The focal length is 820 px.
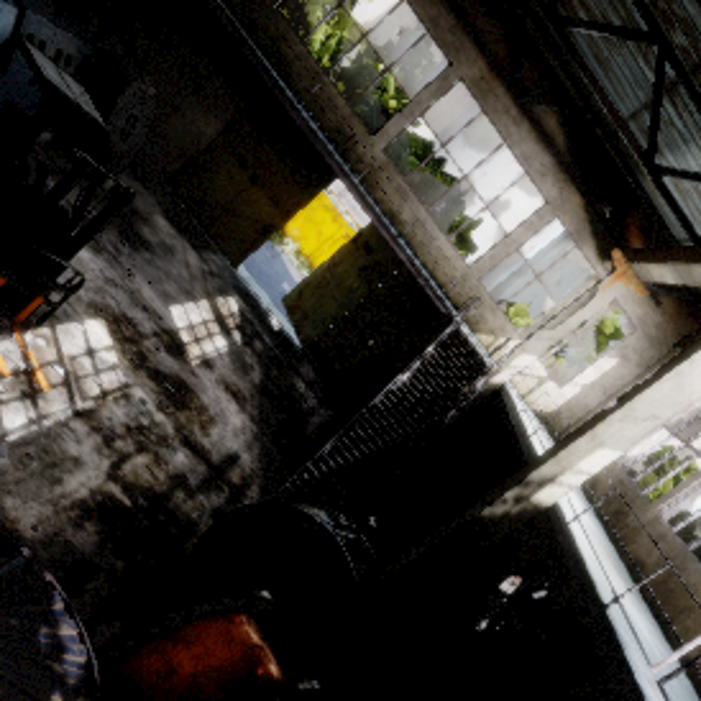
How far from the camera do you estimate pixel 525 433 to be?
14079mm

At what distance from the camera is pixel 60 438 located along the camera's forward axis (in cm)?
981

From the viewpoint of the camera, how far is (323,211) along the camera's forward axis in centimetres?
3712

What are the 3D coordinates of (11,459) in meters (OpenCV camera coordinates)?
(-3.50, 1.20, 8.74)

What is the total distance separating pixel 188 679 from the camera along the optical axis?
5.52 meters

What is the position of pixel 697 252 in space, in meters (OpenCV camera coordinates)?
(5.93, -1.57, 14.25)

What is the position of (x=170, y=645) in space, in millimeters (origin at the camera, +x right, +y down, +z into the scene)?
(-1292, 2126, 5652)

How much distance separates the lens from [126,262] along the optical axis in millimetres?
16396

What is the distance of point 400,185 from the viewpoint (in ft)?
74.4

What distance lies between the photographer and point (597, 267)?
22.3 metres

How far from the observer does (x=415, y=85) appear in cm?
4637

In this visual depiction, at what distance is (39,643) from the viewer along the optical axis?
4.38 m
